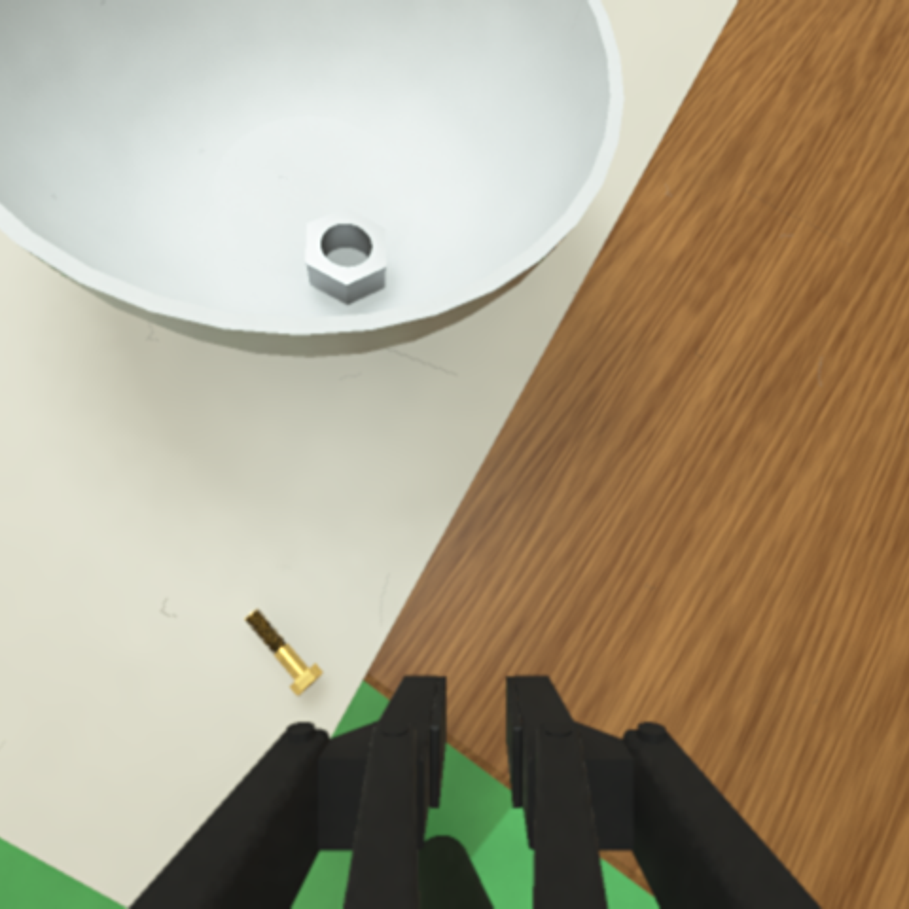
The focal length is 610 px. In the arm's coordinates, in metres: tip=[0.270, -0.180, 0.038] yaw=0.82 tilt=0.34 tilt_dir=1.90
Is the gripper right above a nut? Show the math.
Nut: pixel (338, 237)
Where the gripper would land: (466, 702)
Gap right in the image ≈ -0.037 m
Gap up in the image ≈ 0.113 m
Image right, in the arm's axes = (cos(yaw), sin(yaw)) = (cos(0.82), sin(0.82)) = (0.682, 0.731)
Image up, in the arm's axes = (-sin(yaw), cos(yaw)) = (-0.731, 0.682)
Move = gap right × image right + gap up × image up = -0.037 × (0.682, 0.731) + 0.113 × (-0.731, 0.682) = (-0.108, 0.050) m
Goal = tip + move = (0.270, -0.180) + (-0.108, 0.050) = (0.162, -0.130) m
Length of the move = √((-0.108)² + 0.050²) = 0.119 m
Lined up (within 0.02 m)? 0.119 ≥ 0.02, so no
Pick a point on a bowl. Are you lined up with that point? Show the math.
Bowl: pixel (269, 146)
Where the gripper would land: (466, 702)
Gap right in the image ≈ -0.058 m
Gap up in the image ≈ 0.144 m
Image right, in the arm's axes = (cos(yaw), sin(yaw)) = (cos(0.82), sin(0.82)) = (0.682, 0.731)
Image up, in the arm's axes = (-sin(yaw), cos(yaw)) = (-0.731, 0.682)
Move = gap right × image right + gap up × image up = -0.058 × (0.682, 0.731) + 0.144 × (-0.731, 0.682) = (-0.145, 0.056) m
Goal = tip + move = (0.270, -0.180) + (-0.145, 0.056) = (0.125, -0.124) m
Length of the move = √((-0.145)² + 0.056²) = 0.155 m
Lined up (within 0.02 m)? 0.155 ≥ 0.02, so no
